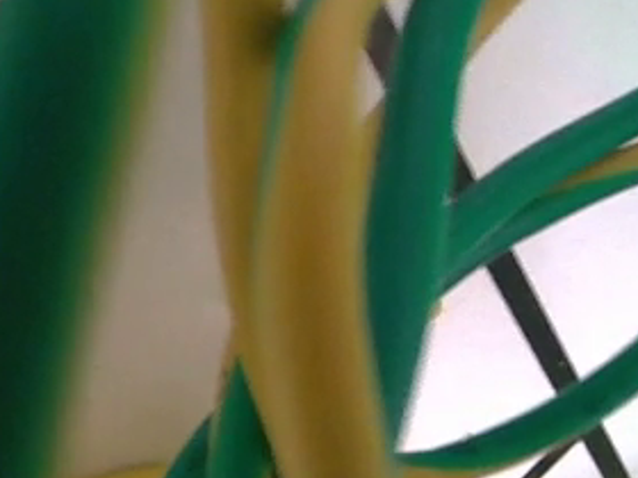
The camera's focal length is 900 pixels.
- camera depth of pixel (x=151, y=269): 7.9 cm
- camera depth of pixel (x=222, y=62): 7.0 cm
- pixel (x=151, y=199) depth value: 7.6 cm
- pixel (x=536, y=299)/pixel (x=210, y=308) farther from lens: Pixel (x=536, y=299)
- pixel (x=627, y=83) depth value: 10.6 cm
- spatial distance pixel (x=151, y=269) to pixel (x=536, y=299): 5.4 cm
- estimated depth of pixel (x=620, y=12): 9.9 cm
